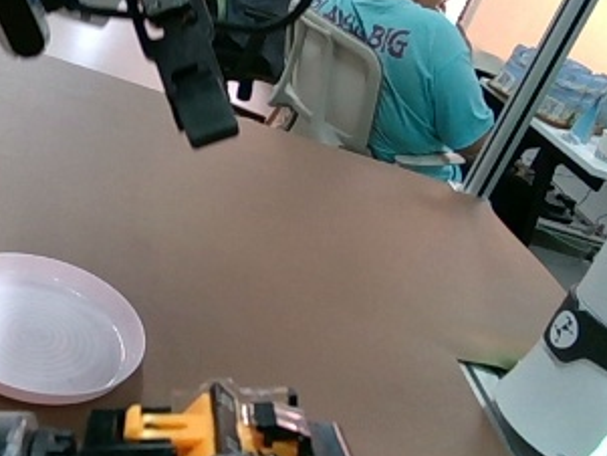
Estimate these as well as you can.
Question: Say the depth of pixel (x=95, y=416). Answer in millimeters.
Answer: Estimated at 146mm.

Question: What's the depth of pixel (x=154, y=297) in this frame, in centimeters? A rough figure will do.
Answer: I'd estimate 77cm.

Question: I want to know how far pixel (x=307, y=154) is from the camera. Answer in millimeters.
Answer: 1330mm, roughly.

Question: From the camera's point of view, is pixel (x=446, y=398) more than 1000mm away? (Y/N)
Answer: N

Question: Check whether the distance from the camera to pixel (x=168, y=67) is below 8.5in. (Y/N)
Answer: N

